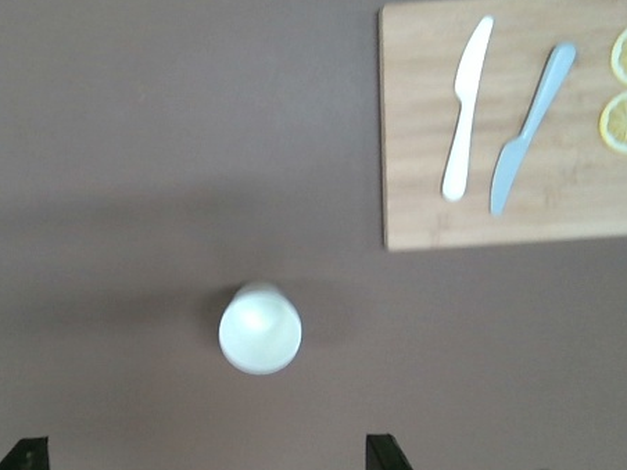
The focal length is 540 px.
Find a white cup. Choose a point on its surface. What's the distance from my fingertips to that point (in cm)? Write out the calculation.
Where the fingertips would meet: at (207, 444), depth ≈ 16.4 cm
White cup: at (260, 329), depth ≈ 54.2 cm
Forward = object depth − fingertip depth = 54.2 − 16.4 = 37.8 cm
Right of the fingertips ≈ 2.8 cm
Down from the fingertips ≈ 2.1 cm
Total distance = √(forward² + right² + down²) = √(37.8² + 2.8² + 2.1²) = 38.0 cm
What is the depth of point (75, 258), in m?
0.57
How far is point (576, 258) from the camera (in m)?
0.57
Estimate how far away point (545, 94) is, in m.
0.52
